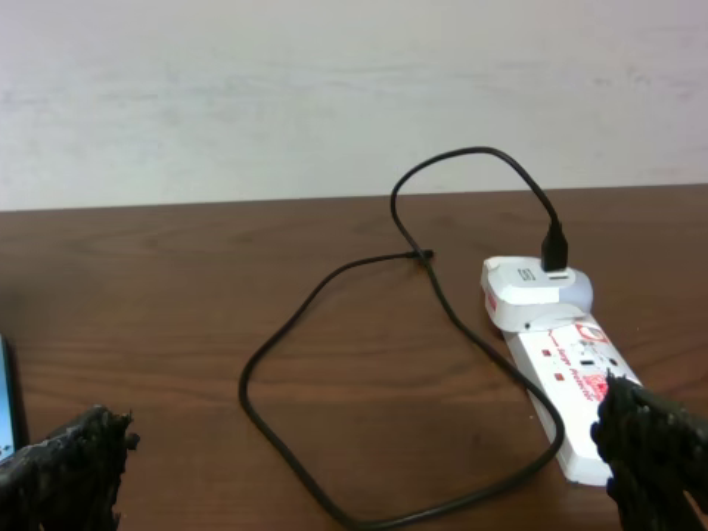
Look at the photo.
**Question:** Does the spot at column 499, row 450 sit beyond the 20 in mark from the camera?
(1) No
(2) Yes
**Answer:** 1

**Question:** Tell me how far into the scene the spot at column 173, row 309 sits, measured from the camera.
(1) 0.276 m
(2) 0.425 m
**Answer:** 2

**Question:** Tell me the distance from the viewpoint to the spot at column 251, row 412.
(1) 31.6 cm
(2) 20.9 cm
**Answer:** 1

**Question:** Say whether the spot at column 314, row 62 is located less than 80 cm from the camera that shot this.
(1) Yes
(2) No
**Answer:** 1

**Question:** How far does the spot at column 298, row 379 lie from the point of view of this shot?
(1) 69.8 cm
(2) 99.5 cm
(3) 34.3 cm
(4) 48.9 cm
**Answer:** 3

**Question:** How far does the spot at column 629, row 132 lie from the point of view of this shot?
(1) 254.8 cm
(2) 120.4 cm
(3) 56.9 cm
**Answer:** 3

